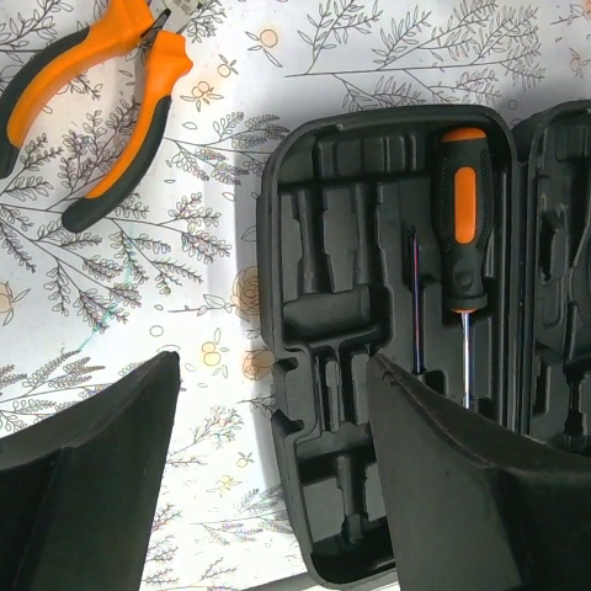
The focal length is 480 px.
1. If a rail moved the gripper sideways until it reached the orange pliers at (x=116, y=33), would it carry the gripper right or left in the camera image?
Left.
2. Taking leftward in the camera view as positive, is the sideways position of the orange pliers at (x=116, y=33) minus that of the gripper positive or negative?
Positive.
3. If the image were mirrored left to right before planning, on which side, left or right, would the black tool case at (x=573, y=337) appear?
Left.
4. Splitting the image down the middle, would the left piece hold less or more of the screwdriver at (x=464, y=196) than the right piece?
Less.
